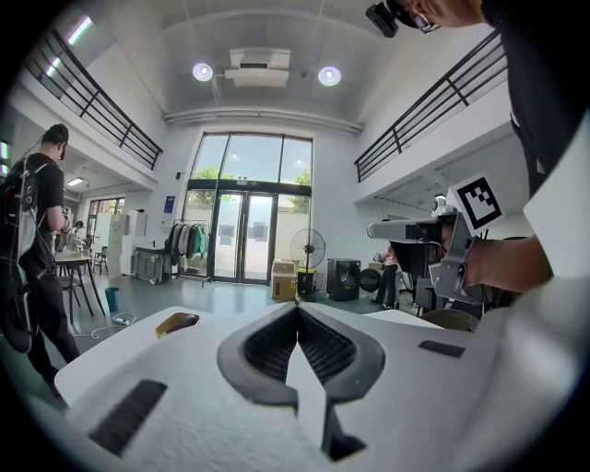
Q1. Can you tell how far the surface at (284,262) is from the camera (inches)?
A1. 128.6 inches.

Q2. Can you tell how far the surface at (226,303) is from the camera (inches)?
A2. 87.9 inches.

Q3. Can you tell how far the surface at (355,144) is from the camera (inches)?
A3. 156.1 inches.

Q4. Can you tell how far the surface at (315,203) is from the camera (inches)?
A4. 144.3 inches.

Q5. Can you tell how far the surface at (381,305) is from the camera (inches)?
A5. 95.7 inches.

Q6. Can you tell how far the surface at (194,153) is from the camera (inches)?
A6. 130.4 inches.

